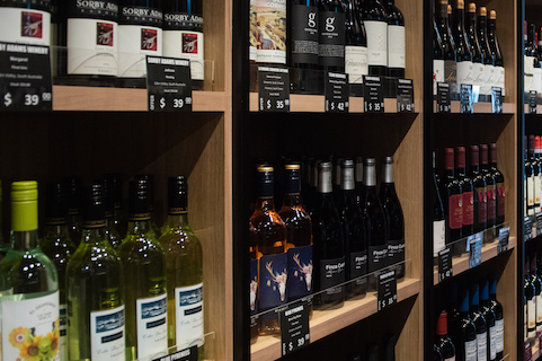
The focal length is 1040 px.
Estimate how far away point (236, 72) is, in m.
1.496
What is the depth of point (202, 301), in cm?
150.2
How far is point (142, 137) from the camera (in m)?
1.567
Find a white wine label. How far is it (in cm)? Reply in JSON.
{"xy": [30, 349], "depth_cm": 126.3}
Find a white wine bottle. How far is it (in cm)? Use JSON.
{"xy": [29, 314], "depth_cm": 126.2}
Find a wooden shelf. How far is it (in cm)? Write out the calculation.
Position in the image: (330, 323)
Endpoints: (251, 357), (420, 282)
Size in the image = √((420 − 251)² + (357 − 282)²) = 185 px
Physical size ≈ 32.2 cm
Distance from the camera = focal length × physical size / size in the image = 1040 × 32.2 / 185 = 181.0 cm
